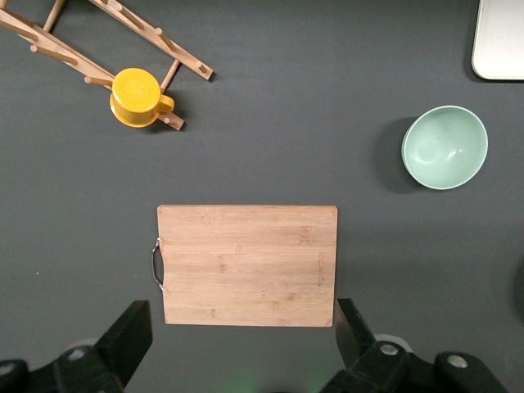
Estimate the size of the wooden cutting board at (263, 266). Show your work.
True size ≈ 32.3 cm
Edges: (164, 266), (334, 266)
Apparent size = 334 − 164 = 170 px
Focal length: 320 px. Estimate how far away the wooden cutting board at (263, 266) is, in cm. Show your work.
Distance from the camera = focal length × true size ÷ apparent size = 320 × 32.3 ÷ 170 = 60.8 cm
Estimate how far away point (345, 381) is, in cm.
8.3
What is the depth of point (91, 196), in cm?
59.7
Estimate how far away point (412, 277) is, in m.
0.605
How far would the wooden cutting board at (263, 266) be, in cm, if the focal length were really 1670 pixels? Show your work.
Distance from the camera = focal length × true size ÷ apparent size = 1670 × 32.3 ÷ 170 = 317.3 cm
